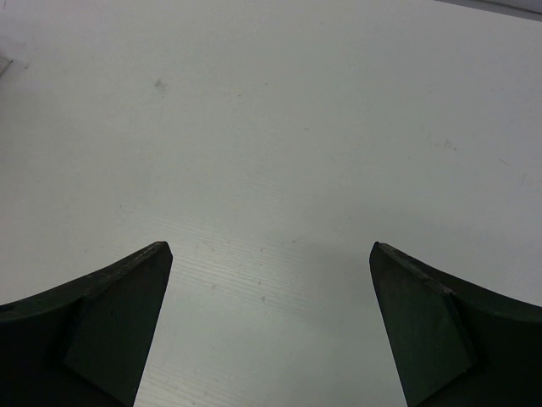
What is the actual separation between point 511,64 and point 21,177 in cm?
63.6

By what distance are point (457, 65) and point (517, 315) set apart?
46.9cm

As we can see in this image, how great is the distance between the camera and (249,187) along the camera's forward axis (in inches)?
15.01

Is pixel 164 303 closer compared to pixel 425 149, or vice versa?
pixel 164 303

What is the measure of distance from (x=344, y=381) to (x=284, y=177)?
0.216 m

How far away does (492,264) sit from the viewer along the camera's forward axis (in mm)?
345

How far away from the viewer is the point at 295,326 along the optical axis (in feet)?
1.076

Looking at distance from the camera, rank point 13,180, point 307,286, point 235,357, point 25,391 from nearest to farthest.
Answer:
1. point 25,391
2. point 235,357
3. point 307,286
4. point 13,180

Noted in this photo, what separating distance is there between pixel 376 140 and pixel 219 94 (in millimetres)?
204

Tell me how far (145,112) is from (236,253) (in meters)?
0.218

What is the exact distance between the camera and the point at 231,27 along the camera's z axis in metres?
0.468

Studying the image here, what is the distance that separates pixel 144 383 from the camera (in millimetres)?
313

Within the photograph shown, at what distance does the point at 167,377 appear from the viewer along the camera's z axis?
0.314 metres

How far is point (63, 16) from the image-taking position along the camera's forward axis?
483 mm

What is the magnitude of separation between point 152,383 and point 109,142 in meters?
0.276

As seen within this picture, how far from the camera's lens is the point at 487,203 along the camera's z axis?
0.369 m

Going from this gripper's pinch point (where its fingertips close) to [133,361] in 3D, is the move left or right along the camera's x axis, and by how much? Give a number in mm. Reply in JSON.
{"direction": "left", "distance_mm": 45}

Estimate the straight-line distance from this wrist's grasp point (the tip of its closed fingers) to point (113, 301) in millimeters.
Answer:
69

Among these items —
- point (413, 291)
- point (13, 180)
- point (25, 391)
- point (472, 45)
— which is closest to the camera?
point (25, 391)

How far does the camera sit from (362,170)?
386 mm

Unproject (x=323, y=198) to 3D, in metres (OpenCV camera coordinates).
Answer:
(0.062, -0.004, 0.375)

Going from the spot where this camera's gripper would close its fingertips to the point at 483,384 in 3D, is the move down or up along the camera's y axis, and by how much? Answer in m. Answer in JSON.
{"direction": "down", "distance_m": 0.018}

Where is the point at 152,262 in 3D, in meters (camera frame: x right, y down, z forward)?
(-0.045, 0.023, 0.129)

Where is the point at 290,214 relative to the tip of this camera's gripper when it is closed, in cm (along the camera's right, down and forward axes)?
(2.4, -0.8, 22.0)

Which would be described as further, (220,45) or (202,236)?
(220,45)

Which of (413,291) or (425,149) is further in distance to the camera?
(425,149)

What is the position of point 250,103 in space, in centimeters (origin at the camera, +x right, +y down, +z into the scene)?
(-2.2, -12.4, 42.2)
